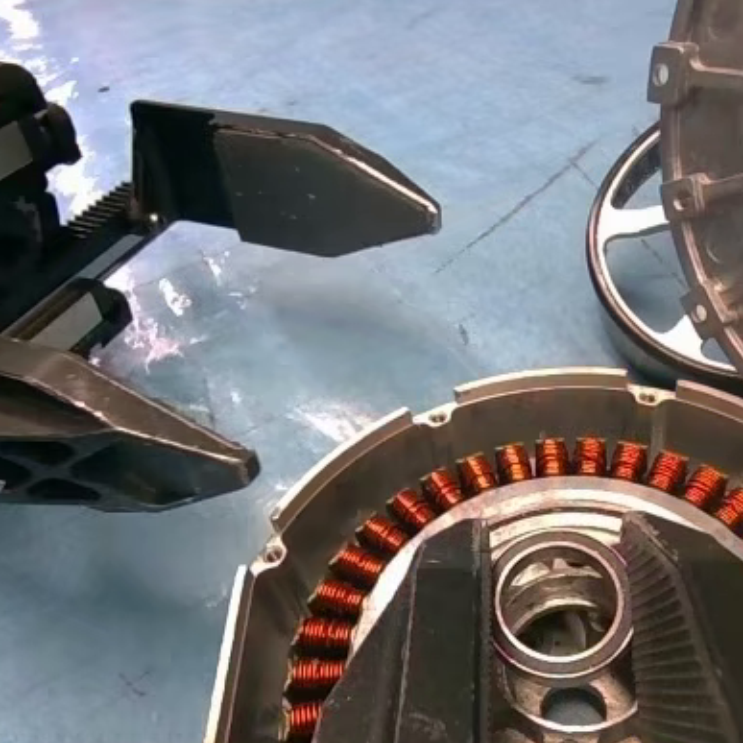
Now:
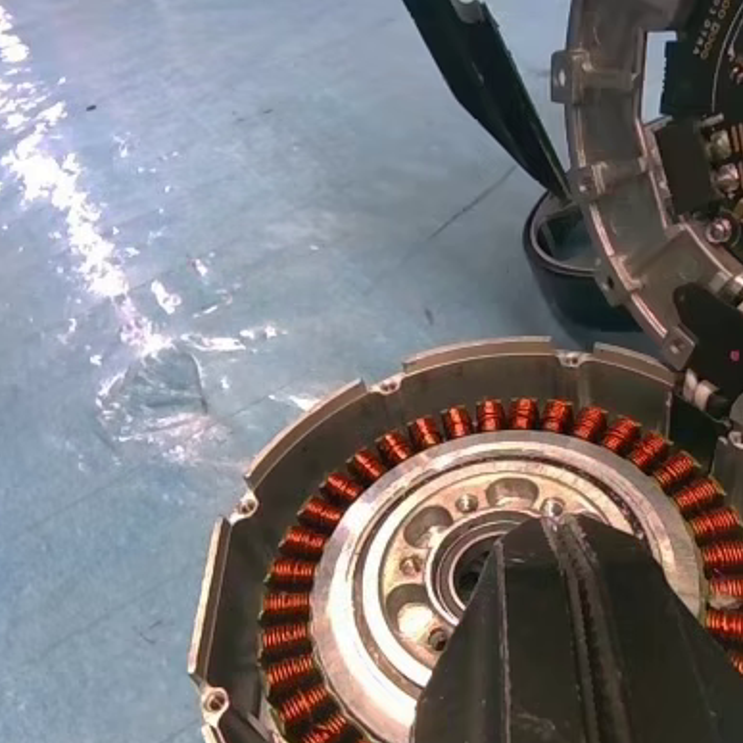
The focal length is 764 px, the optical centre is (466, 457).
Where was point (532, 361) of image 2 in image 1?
[601, 396]
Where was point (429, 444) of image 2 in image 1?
[483, 487]
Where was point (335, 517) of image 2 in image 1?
[374, 569]
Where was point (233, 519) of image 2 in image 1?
[256, 569]
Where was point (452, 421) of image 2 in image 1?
[508, 461]
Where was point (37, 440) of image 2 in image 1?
hidden
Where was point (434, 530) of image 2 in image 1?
hidden
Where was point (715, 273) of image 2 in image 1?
out of view
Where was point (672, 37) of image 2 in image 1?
out of view
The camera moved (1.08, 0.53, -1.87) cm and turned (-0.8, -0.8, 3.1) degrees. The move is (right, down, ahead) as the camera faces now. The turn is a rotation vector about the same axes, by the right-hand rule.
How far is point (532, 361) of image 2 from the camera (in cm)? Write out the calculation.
Match in image 1: (601, 396)
Lens distortion: small
With the camera's turn undone = (601, 396) rotated by (0.8, 0.8, -3.1) degrees = (608, 378)
Shift in x = 608 − 532 = 76 px
Pixels from centre = 608 − 466 = 142 px
Depth = (focal length × move right − pixels from centre × move ahead) / shift = (764 × 1.08 − 142 × (-1.87)) / 76 = (825.12 − (-265.54)) / 76 = 1090.66 / 76 = 14.4 cm
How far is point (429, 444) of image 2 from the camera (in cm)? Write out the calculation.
Match in image 1: (483, 487)
Lens distortion: small
With the camera's turn undone = (483, 487) rotated by (0.8, 0.8, -3.1) degrees = (495, 475)
Shift in x = 495 − 429 = 66 px
Pixels from centre = 495 − 466 = 29 px
Depth = (focal length × move right − pixels from centre × move ahead) / shift = (764 × 1.08 − 29 × (-1.87)) / 66 = (825.12 − (-54.23)) / 66 = 879.35 / 66 = 13.3 cm
